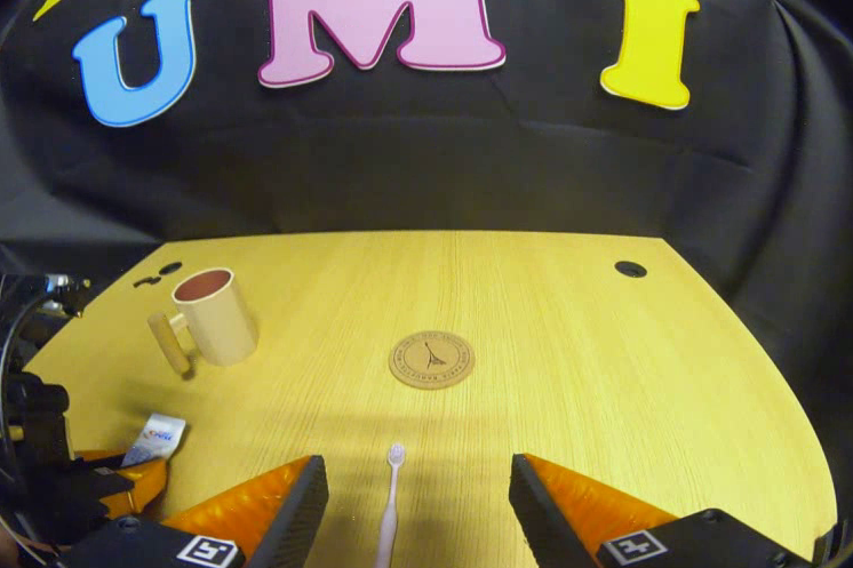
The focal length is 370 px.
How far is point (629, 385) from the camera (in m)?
0.32
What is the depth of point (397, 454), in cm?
28.3
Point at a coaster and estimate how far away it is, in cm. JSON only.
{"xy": [430, 360], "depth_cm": 38.0}
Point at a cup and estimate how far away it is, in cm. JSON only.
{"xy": [214, 317], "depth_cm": 34.6}
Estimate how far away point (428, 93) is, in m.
0.45
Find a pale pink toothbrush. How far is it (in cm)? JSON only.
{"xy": [384, 533], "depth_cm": 21.7}
